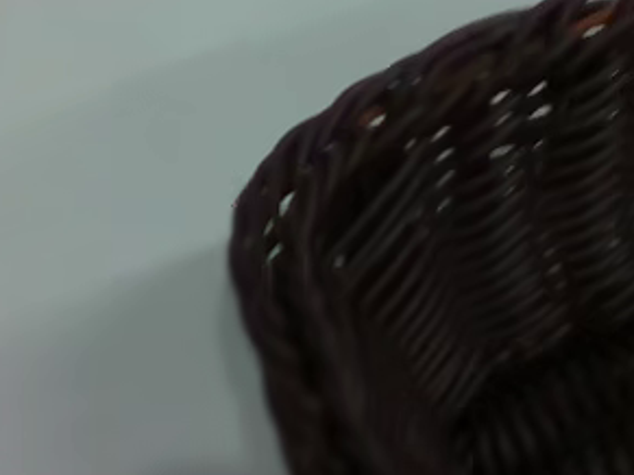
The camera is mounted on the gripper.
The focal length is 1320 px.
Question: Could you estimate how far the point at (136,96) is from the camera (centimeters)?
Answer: 45.9

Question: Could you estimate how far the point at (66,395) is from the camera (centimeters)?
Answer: 40.4

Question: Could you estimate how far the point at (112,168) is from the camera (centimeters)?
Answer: 44.4

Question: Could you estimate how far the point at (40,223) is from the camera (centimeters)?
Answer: 43.6

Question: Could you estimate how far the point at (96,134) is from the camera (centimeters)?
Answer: 45.3

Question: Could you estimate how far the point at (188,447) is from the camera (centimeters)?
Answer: 39.2

